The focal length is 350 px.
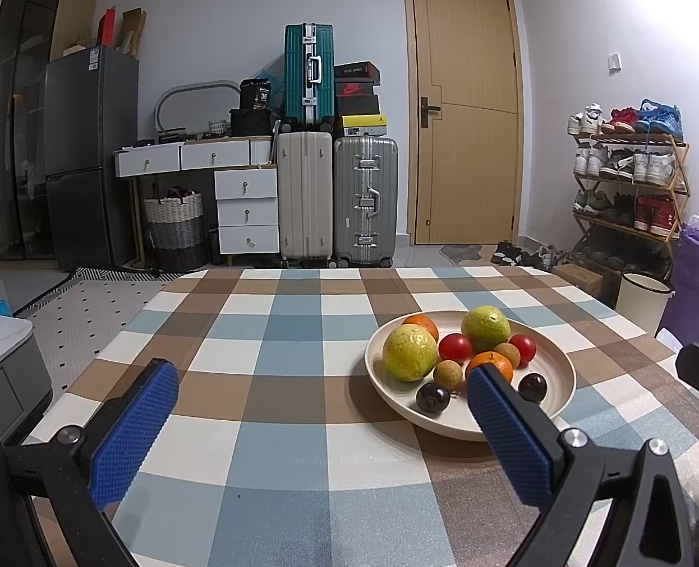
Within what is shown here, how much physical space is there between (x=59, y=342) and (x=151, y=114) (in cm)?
170.5

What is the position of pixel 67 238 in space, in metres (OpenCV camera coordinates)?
(-1.791, -0.259, 1.643)

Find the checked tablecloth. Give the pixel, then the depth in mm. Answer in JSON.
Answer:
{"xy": [275, 449], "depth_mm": 217}

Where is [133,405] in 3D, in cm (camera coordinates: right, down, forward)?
(-5.6, 3.3, 7.4)

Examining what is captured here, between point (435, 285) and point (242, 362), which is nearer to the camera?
point (242, 362)

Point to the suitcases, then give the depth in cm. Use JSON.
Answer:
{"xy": [309, 203], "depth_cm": 179.3}

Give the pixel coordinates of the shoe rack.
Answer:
(629, 180)

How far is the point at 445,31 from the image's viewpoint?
6.248ft

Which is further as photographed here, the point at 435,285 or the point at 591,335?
the point at 435,285

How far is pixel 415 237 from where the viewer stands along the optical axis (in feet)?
8.013

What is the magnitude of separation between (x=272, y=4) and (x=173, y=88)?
909 millimetres

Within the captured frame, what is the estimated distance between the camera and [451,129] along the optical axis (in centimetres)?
217.8

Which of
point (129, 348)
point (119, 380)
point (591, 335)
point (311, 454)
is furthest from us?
point (591, 335)

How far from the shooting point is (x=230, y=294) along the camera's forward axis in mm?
470

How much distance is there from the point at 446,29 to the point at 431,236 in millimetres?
1552

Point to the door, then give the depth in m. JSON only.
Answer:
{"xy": [466, 107], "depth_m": 2.127}

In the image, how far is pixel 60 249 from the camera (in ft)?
5.450

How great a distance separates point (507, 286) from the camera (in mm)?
533

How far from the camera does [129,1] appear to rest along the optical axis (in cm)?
152.3

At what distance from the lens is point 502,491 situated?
0.178 m

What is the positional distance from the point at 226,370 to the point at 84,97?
2116 millimetres
